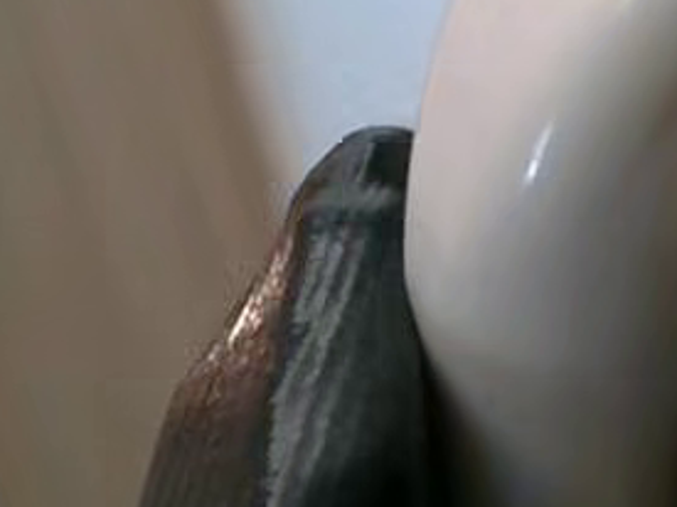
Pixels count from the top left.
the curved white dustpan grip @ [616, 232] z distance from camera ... 5.5 cm
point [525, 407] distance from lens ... 6.1 cm
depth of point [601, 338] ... 5.8 cm
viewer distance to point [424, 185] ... 6.2 cm
